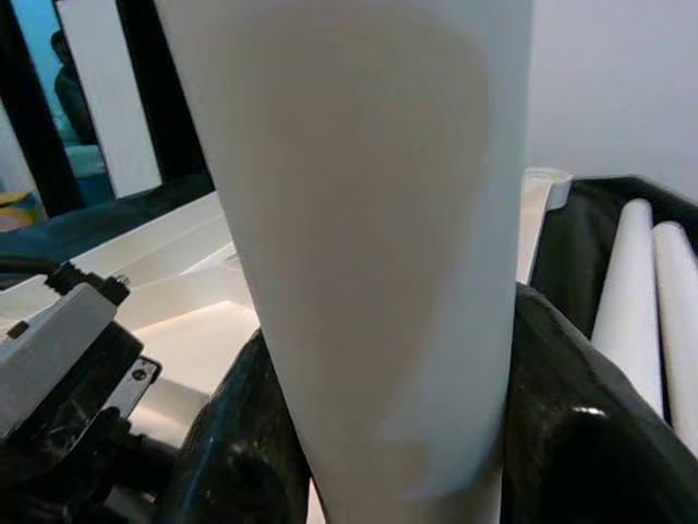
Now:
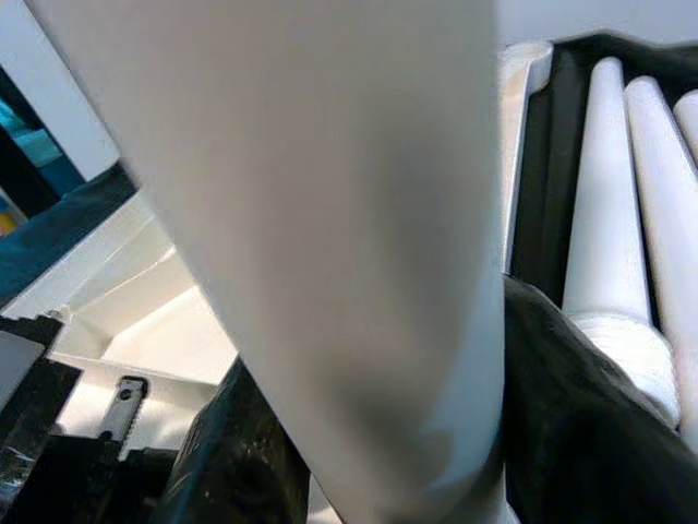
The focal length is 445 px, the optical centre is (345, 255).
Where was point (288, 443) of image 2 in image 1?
on the gripper
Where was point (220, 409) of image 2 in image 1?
on the gripper
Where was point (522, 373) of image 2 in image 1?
on the gripper
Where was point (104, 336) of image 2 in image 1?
hidden
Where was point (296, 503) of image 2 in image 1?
on the gripper
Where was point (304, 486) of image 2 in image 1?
on the gripper
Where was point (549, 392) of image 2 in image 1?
on the gripper
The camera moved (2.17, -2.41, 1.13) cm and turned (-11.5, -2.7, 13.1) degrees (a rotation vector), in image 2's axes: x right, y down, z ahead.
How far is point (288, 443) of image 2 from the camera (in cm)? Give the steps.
Same point in image 1: it moves with the camera, so can't triangulate
Depth by eye ≈ 6.2 cm
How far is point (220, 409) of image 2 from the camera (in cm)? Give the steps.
Same point in image 1: it moves with the camera, so can't triangulate
Depth by eye ≈ 6.2 cm
